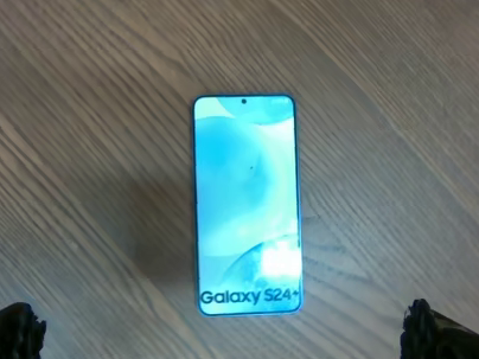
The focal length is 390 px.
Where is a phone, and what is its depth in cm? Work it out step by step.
Location: (248, 204)
Edge pixels: (245, 95), (250, 314)
Apparent size = √((250 - 245)² + (314 - 95)²) = 219 px
Actual size ≈ 15.8 cm
Depth = focal length · actual size / apparent size = 390 · 15.8 / 219 = 28.1 cm
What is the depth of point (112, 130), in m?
0.281
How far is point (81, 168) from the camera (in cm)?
27.8
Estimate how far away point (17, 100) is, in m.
0.277
